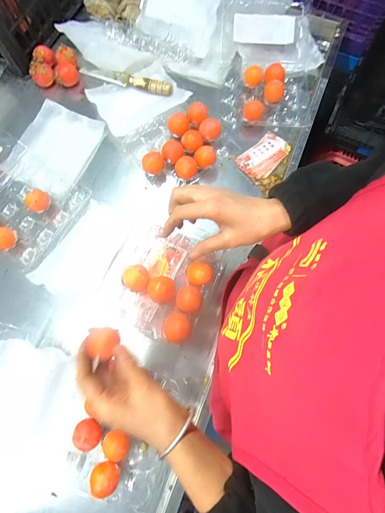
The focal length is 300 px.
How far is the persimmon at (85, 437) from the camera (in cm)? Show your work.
Edges: (87, 418), (87, 452)
Real size ≈ 5.4 cm
Apparent size = 452 - 418 = 34 px
Distance from the camera = focal length * real size / apparent size = 300 * 5.4 / 34 = 47.6 cm
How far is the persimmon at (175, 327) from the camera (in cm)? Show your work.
Edges: (176, 310), (176, 343)
Real size ≈ 5.1 cm
Apparent size = 343 - 310 = 33 px
Distance from the camera = focal length * real size / apparent size = 300 * 5.1 / 33 = 46.4 cm
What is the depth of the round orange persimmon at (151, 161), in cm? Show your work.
Edges: (153, 151), (153, 175)
Real size ≈ 4.9 cm
Apparent size = 175 - 151 = 24 px
Distance from the camera = focal length * real size / apparent size = 300 * 4.9 / 24 = 61.2 cm
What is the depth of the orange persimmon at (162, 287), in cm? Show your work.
Edges: (146, 289), (175, 289)
Real size ≈ 4.6 cm
Apparent size = 175 - 146 = 29 px
Distance from the camera = focal length * real size / apparent size = 300 * 4.6 / 29 = 47.6 cm
